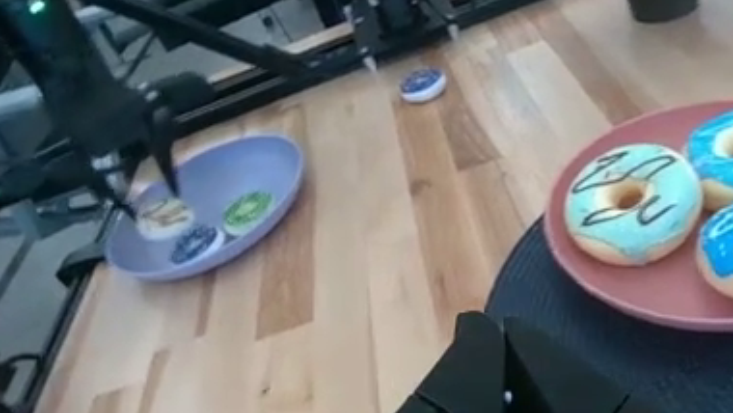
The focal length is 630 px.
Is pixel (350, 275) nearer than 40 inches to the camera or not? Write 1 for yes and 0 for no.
1
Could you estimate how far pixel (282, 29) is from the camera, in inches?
Pixel (282, 29) sits about 45.4 inches away.
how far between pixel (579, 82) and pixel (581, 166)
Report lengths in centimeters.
Straight line: 17.8 centimeters.
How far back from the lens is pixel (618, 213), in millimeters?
The camera is 351 millimeters from pixel (618, 213).
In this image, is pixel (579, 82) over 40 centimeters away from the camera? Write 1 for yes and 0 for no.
1
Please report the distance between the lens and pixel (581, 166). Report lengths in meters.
It's 0.406 meters away.
